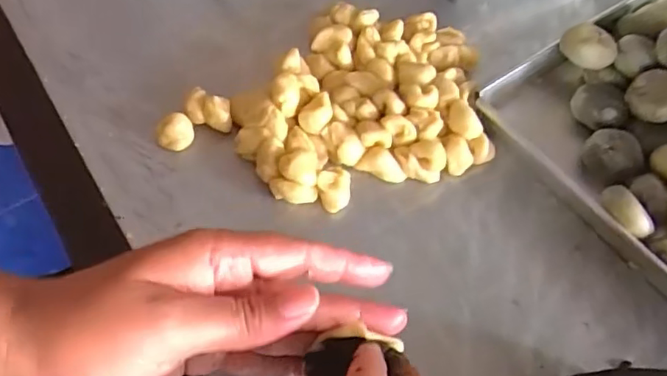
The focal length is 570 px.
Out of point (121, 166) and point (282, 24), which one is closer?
point (121, 166)

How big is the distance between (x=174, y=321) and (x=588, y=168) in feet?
1.031

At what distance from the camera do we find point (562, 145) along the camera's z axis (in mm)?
438

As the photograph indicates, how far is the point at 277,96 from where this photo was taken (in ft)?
1.297

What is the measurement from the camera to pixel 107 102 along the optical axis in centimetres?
41.8

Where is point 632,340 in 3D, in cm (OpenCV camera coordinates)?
(18.5, 9.4, 35.5)

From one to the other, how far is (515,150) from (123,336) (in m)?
0.311

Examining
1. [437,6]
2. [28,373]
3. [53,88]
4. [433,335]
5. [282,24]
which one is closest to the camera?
[28,373]

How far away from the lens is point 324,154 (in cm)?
40.8

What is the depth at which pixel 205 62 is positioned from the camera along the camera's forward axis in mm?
449

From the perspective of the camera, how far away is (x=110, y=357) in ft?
0.724

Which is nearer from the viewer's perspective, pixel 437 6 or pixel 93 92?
pixel 93 92

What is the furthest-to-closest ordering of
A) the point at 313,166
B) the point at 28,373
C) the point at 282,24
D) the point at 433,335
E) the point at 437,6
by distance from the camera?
the point at 437,6
the point at 282,24
the point at 313,166
the point at 433,335
the point at 28,373

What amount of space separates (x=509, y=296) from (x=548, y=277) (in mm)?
33

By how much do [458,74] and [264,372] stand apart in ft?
0.880

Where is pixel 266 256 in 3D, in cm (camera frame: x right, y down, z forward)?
(-3.0, 3.1, 25.9)

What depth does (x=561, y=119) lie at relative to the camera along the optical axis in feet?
1.475

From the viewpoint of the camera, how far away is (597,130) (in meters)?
0.415

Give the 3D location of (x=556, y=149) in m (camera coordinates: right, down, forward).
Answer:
(0.171, -0.030, 0.438)

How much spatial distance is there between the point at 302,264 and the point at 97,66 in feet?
0.889

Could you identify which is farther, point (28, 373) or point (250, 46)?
point (250, 46)

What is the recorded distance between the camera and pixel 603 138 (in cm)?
40.8

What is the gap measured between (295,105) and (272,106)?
0.018 metres
